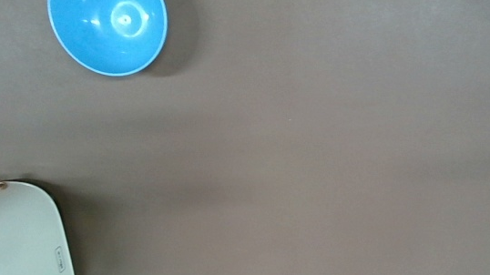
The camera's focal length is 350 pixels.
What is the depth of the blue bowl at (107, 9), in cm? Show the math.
Real size ≈ 13.2 cm
Edge pixels: (49, 14), (166, 14)
Size in pixels = 166 - 49 = 117 px
Distance = focal length · real size / size in pixels = 350 · 13.2 / 117 = 39.5 cm
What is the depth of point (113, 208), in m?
0.54
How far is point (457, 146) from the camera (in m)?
0.52
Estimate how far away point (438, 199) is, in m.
0.55
